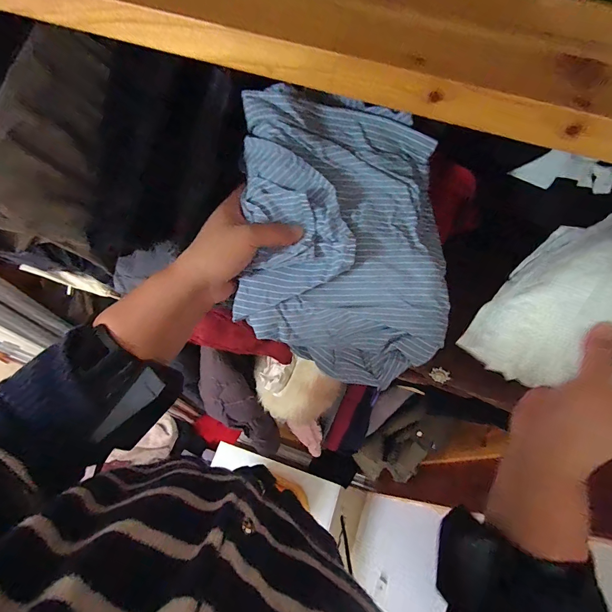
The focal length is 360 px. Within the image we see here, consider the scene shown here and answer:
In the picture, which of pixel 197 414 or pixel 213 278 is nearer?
pixel 213 278

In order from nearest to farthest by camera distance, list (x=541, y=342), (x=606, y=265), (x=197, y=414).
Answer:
(x=606, y=265) < (x=541, y=342) < (x=197, y=414)

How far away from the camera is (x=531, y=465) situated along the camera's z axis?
250 mm

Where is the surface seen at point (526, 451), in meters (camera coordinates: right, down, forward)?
(0.157, 0.103, 0.255)

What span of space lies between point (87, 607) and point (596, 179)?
0.589 meters

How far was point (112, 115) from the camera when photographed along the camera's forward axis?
0.365 metres

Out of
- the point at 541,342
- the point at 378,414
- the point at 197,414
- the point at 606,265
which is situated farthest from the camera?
the point at 197,414

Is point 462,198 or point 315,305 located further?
point 462,198

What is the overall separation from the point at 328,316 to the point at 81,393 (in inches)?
7.89

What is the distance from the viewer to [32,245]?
0.382 meters

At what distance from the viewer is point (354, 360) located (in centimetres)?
34.7

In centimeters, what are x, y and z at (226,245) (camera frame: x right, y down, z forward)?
(-6.4, -4.9, 29.0)

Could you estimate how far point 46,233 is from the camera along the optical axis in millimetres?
375

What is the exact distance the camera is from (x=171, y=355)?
307 mm

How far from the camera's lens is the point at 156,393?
0.252m

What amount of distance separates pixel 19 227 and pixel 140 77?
19.4cm

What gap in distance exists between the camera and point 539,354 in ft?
0.896

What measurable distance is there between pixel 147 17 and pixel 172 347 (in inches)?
8.79

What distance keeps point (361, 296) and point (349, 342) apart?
47mm

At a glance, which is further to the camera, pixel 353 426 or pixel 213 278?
pixel 353 426

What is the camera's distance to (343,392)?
1.231 meters

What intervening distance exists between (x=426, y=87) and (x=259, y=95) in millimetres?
203

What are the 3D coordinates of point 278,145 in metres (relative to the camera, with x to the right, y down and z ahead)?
(-0.022, -0.132, 0.296)
